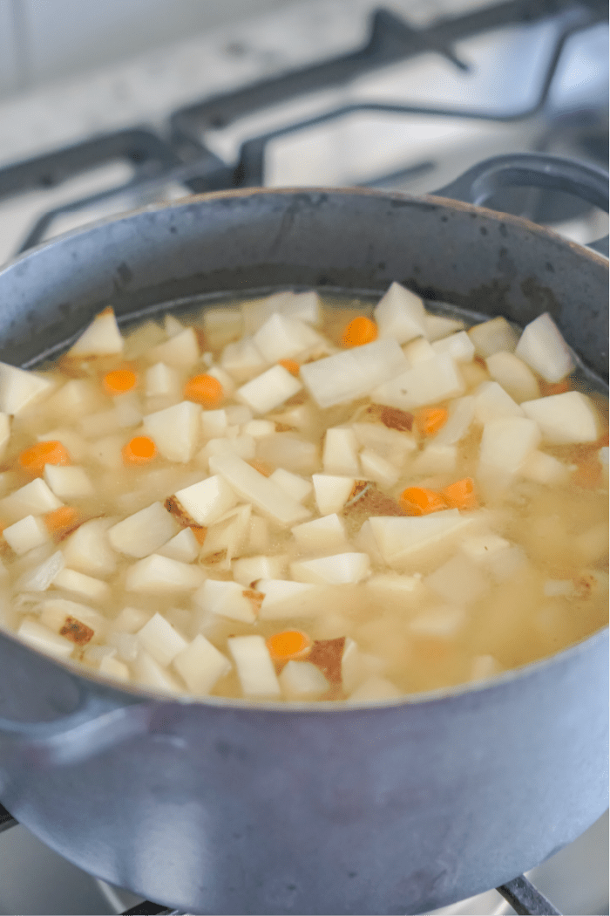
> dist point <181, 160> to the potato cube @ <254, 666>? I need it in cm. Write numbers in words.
Thirty-one centimetres
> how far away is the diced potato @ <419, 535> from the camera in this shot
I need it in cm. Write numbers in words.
Fifty-four centimetres
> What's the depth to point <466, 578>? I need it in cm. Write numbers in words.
Fifty-three centimetres
